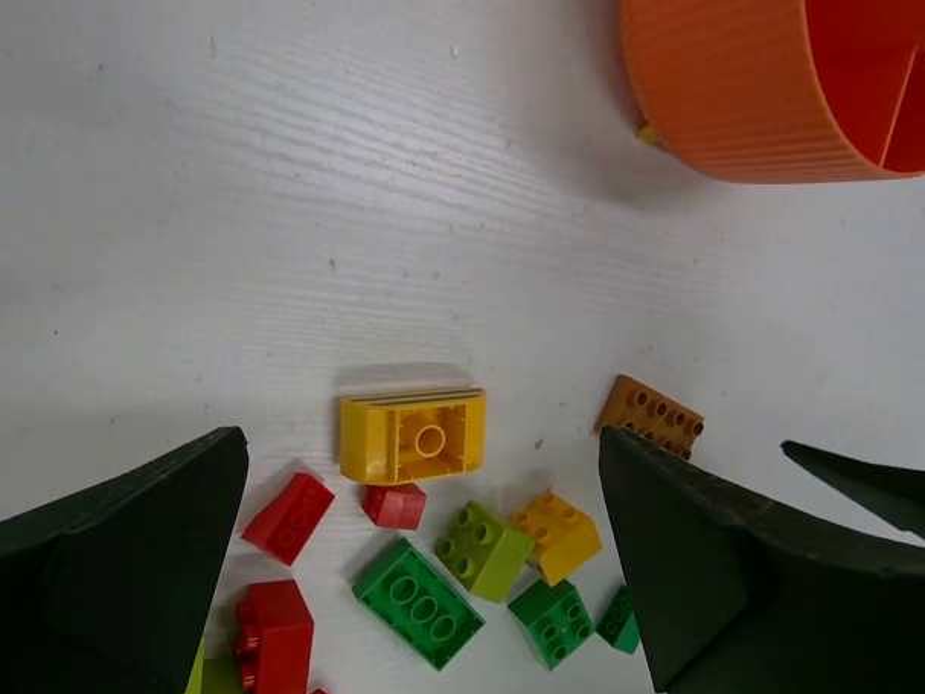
Question: If I put my fingers on the right side of the brown lego located at (639, 408), from the camera's view, are they between the brown lego located at (639, 408) and the green brick located at (401, 587)?
Answer: no

Question: When swapping the yellow brick located at (564, 534) and the green brick located at (401, 587), which object travels toward the right of the frame: the green brick located at (401, 587) or the yellow brick located at (564, 534)?
Answer: the green brick

